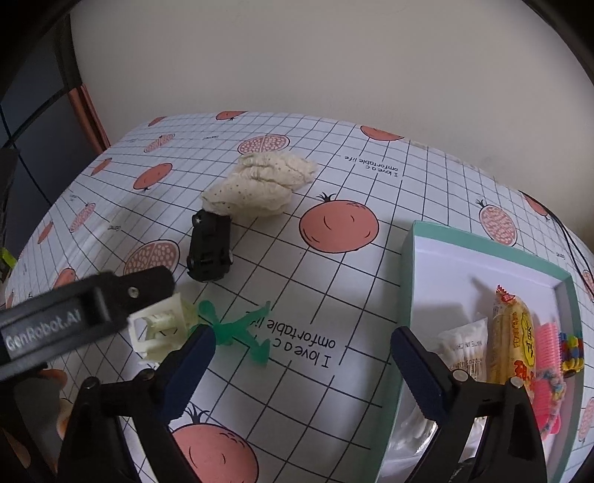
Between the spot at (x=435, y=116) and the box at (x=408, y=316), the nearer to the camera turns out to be the box at (x=408, y=316).
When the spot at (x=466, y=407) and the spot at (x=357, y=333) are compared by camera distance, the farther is the spot at (x=357, y=333).
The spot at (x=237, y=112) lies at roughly 37 centimetres from the camera.
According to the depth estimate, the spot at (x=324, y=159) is 25 centimetres from the camera.
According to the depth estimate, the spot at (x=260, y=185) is 17 centimetres from the camera.
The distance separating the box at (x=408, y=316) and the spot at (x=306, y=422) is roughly 9 centimetres.
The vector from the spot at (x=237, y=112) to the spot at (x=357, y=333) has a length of 45 centimetres.
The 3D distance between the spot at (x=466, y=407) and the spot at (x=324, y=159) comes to 27 centimetres.
